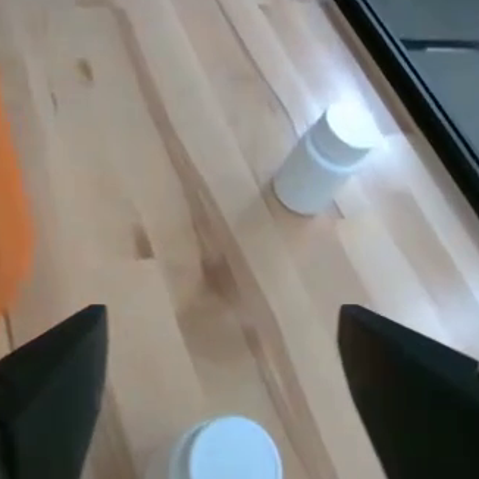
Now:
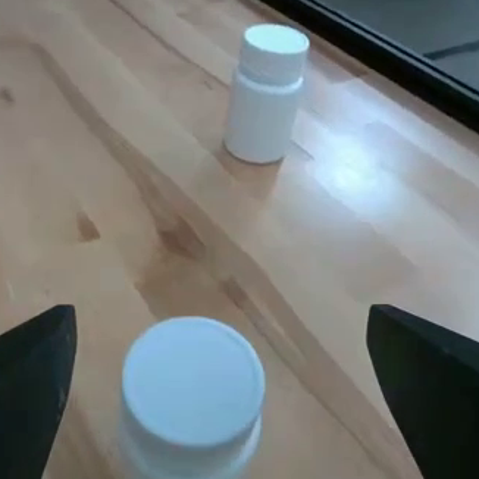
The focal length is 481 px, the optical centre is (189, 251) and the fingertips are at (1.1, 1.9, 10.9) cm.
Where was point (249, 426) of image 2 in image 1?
out of view
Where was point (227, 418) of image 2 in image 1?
out of view
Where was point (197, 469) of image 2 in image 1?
out of view
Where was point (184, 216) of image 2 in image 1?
[226, 255]
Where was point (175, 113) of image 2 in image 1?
[236, 134]
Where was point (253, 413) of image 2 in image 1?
out of view
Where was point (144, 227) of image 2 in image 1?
[191, 255]
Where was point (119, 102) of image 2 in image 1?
[187, 102]
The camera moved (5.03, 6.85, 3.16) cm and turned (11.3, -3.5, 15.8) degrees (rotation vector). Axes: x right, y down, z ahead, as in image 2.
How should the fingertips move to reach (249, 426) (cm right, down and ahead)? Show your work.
Match in image 1: out of view, so can't triangulate
Estimated depth ≈ 11.2 cm
Right of the camera = (x - centre x) × depth / focal length = (249 - 189) × 11.2 / 481 = 1.4 cm
Down from the camera = (y - centre y) × depth / focal length = (426 - 251) × 11.2 / 481 = 4.1 cm
From the fingertips = (right, down, depth) - fingertips = (1.4, 4.1, 11.2) - (1.1, 1.9, 10.9) = (0.3, 2.2, 0.3) cm
Would the fingertips close on that exact spot? no
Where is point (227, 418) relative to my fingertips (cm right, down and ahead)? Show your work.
Match in image 1: out of view, so can't triangulate
Estimated depth ≈ 11.2 cm
Right of the camera = (x - centre x) × depth / focal length = (227 - 189) × 11.2 / 481 = 0.9 cm
Down from the camera = (y - centre y) × depth / focal length = (418 - 251) × 11.2 / 481 = 3.9 cm
From the fingertips = (right, down, depth) - fingertips = (0.9, 3.9, 11.2) - (1.1, 1.9, 10.9) = (-0.2, 2.0, 0.3) cm
Would the fingertips close on that exact spot? no
